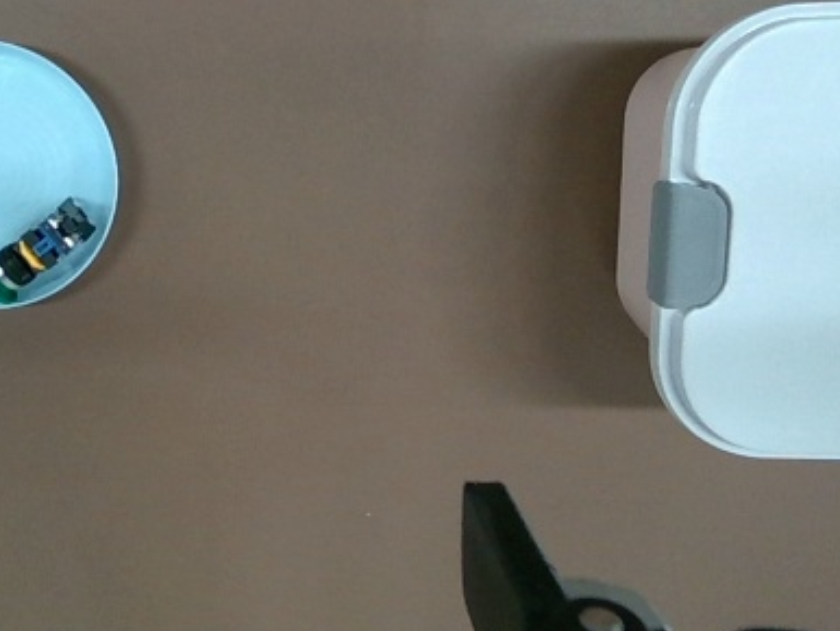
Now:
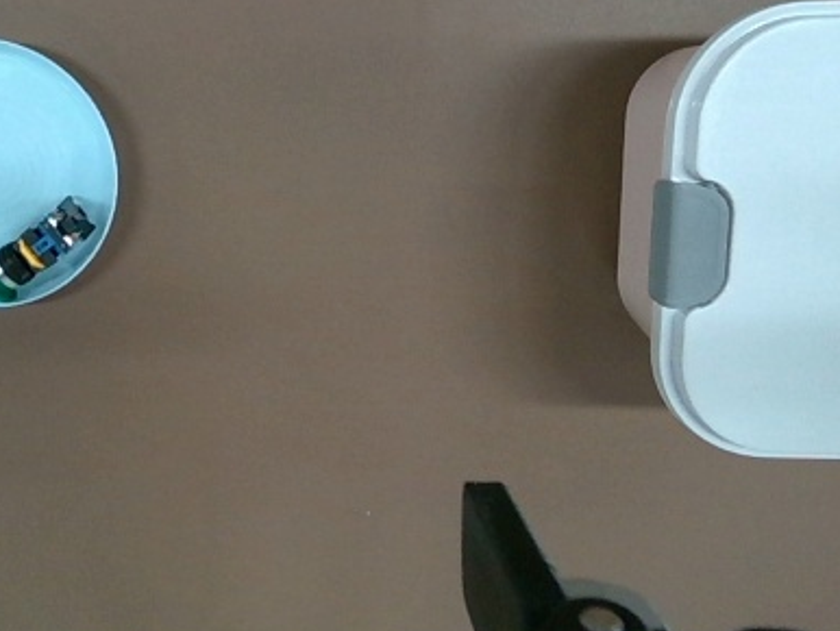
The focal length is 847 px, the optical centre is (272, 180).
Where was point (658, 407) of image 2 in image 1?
[657, 409]
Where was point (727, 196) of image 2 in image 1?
[726, 198]
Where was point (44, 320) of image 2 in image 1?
[44, 321]
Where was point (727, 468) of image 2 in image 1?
[726, 469]
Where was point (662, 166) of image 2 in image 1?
[661, 167]
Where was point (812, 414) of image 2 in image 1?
[811, 414]
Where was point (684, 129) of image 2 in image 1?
[682, 131]
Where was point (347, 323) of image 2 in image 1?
[347, 324]
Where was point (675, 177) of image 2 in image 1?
[674, 178]
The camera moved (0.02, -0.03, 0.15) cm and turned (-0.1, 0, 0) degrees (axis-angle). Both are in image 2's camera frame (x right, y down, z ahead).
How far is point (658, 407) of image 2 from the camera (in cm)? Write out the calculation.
Match in image 1: (657, 409)
Lens distortion: small
Corrected for the turn = (657, 409) rotated by (0.1, 0, 0) degrees = (657, 407)
Shift in x = 657 - 658 = -1 px, too small to triangulate
Depth by eye: about 59.2 cm
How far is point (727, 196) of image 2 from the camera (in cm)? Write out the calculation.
Match in image 1: (726, 198)
Lens distortion: small
Corrected for the turn = (726, 198) rotated by (0.1, 0, 0) degrees = (726, 197)
Shift in x = 726 - 727 = -1 px, too small to triangulate
Depth by eye: about 41.1 cm
